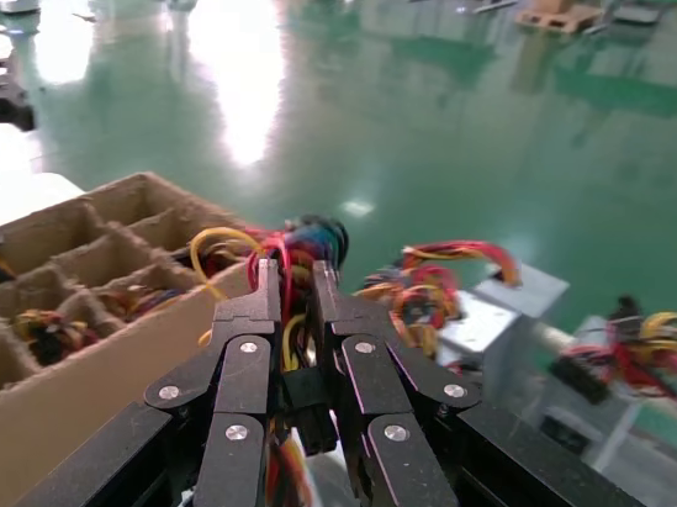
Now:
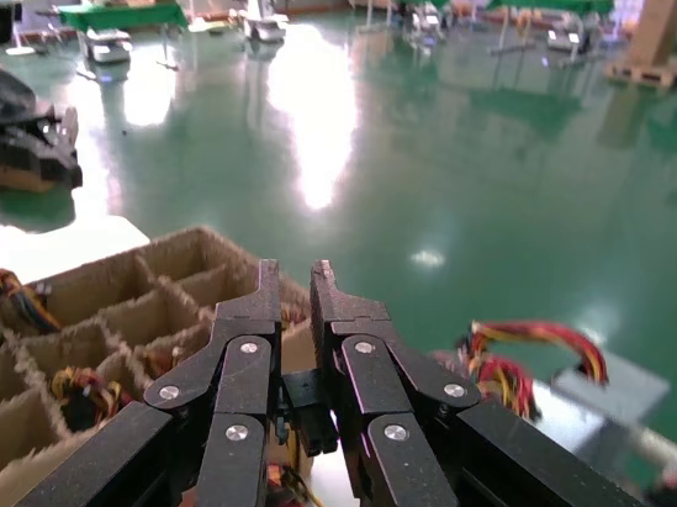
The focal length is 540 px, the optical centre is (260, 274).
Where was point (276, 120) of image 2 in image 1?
[201, 73]
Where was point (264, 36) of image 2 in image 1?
out of view
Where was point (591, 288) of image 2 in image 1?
[507, 224]
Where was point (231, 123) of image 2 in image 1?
[155, 77]
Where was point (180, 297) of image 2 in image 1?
[132, 240]
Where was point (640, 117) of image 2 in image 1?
[548, 63]
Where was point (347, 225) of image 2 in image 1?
[280, 175]
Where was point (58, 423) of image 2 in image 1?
[28, 360]
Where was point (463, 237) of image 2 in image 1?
[390, 183]
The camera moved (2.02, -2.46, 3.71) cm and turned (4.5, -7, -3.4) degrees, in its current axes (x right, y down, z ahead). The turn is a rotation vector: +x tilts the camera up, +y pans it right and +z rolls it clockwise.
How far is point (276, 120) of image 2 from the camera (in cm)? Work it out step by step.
Match in image 1: (201, 73)
Lens distortion: small
Without the rotation = (201, 73) rotated by (-4.5, 7, 3.4) degrees = (278, 120)
Disparity in x = 278 - 276 = 2 px, too small to triangulate
Depth by eye ≈ 452.3 cm
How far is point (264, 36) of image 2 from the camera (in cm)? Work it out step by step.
Match in image 1: out of view, so can't triangulate
Depth by eye ≈ 742.4 cm
